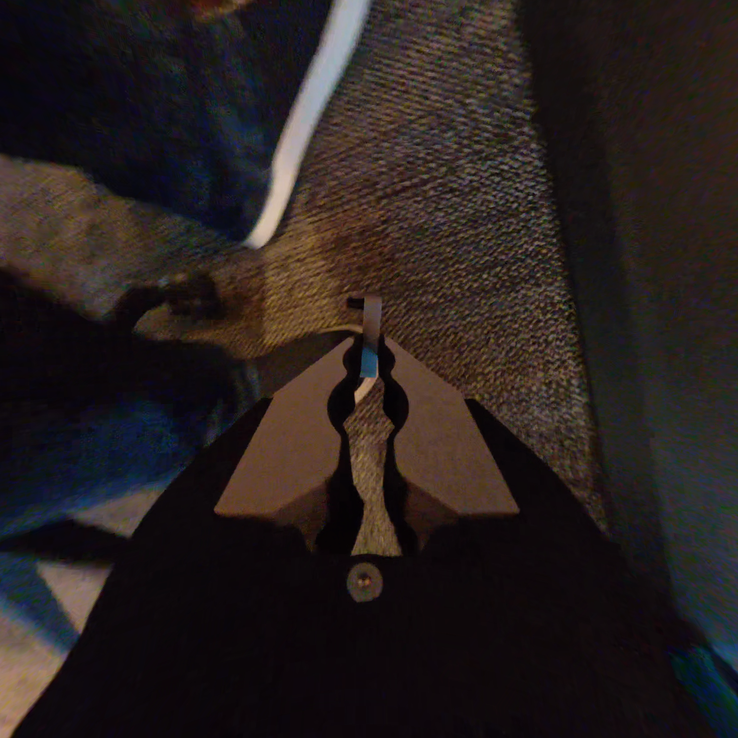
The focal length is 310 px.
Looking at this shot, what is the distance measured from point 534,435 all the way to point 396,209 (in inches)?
12.06

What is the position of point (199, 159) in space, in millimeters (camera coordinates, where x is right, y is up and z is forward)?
(-151, 186, 275)

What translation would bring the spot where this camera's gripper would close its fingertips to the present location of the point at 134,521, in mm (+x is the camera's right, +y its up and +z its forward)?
(-320, -222, 269)

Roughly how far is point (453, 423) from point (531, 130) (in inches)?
14.25

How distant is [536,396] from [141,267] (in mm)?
570

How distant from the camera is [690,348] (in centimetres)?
29.9

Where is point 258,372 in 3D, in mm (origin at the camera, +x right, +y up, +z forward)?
(-131, -4, 368)

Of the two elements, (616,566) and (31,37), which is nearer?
(616,566)

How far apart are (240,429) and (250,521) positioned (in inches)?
1.07

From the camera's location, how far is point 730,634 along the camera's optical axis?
33.3 centimetres

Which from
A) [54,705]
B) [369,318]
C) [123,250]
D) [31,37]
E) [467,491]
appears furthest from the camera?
[123,250]

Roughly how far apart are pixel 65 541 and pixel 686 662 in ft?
2.35

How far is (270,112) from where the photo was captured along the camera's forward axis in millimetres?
285

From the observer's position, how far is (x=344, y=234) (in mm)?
375

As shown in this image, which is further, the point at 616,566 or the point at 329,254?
the point at 329,254

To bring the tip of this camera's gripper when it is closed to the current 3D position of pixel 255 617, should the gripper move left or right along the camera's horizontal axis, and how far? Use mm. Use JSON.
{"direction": "left", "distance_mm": 17}

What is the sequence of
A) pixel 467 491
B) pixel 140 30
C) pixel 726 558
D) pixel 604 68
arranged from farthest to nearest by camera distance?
pixel 726 558 > pixel 604 68 > pixel 140 30 > pixel 467 491

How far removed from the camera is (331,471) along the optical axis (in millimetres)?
72

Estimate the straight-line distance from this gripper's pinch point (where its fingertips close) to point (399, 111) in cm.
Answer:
32.3

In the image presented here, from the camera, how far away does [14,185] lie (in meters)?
0.50

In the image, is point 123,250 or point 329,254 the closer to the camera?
point 329,254

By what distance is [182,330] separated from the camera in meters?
0.46

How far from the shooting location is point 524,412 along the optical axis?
0.36m

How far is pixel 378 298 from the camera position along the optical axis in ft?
0.45

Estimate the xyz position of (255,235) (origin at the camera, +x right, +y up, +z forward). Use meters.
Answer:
(-0.129, 0.153, 0.354)

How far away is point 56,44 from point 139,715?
13.39 inches

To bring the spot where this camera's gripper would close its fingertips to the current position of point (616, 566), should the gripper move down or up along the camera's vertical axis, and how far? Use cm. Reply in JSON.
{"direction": "down", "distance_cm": 5.0}
